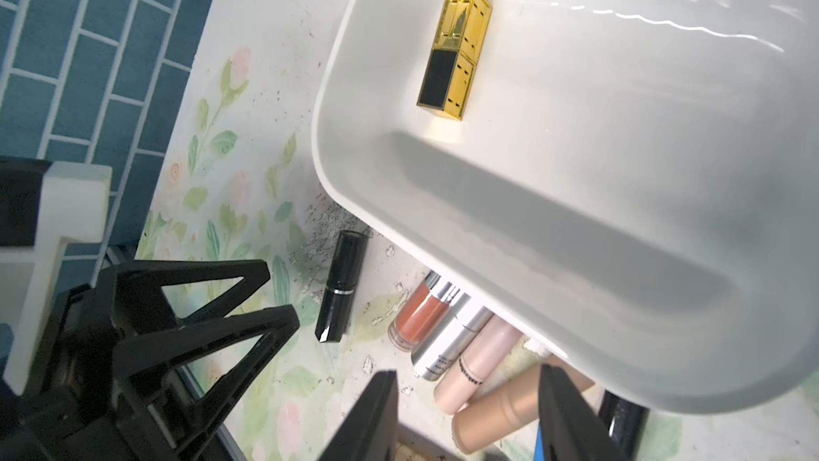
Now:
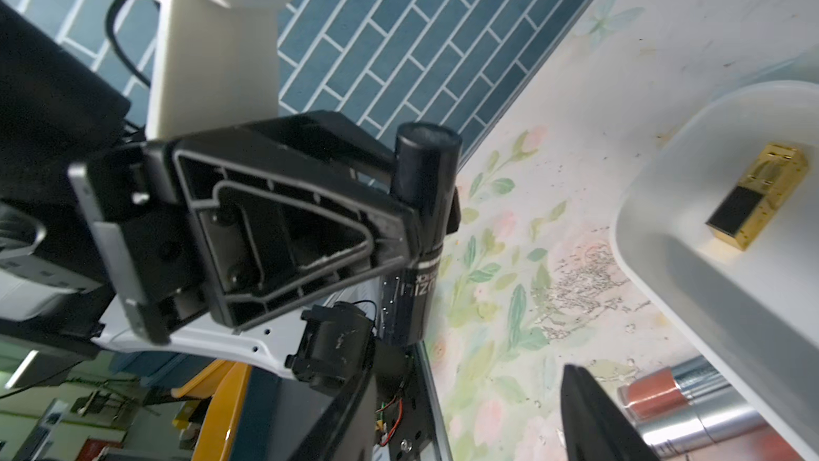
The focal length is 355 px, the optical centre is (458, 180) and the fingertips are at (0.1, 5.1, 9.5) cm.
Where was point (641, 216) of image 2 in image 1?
[353, 121]
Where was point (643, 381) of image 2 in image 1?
[410, 303]
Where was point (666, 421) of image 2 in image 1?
[435, 336]
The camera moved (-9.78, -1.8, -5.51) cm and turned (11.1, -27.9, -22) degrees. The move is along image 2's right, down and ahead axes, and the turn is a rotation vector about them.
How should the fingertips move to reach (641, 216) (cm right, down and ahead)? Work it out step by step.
Match in image 1: (353, 121)
Lens distortion: small
Without the rotation = (353, 121) rotated by (-11.1, 27.9, 22) degrees = (542, 189)
Shift in x = 542 - 641 = -99 px
Pixels from centre = 542 - 458 = 84 px
Depth = (focal length · move right - pixels from centre · move ahead) / shift = (355 · (-9.78) - 84 · (-5.51)) / (-99) = (-3471.9 - (-462.84)) / (-99) = -3009.06 / (-99) = 30.4 cm
Right of the camera ≈ 15.6 cm
Down from the camera ≈ 2.8 cm
From the fingertips = (right, down, depth) - fingertips = (15.6, 2.8, 30.4) - (0.1, 5.1, 9.5) = (15.5, -2.3, 20.9) cm
Between the fingers? no
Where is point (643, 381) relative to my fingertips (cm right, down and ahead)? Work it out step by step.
Match in image 1: (410, 303)
Lens distortion: small
Without the rotation = (410, 303) rotated by (-11.1, 27.9, 22) degrees = (524, 394)
Shift in x = 524 - 643 = -119 px
Pixels from centre = 524 - 458 = 66 px
Depth = (focal length · move right - pixels from centre · move ahead) / shift = (355 · (-9.78) - 66 · (-5.51)) / (-119) = (-3471.9 - (-363.66)) / (-119) = -3108.24 / (-119) = 26.1 cm
Right of the camera ≈ 13.5 cm
Down from the camera ≈ 13.8 cm
From the fingertips = (right, down, depth) - fingertips = (13.5, 13.8, 26.1) - (0.1, 5.1, 9.5) = (13.4, 8.7, 16.6) cm
Between the fingers? no
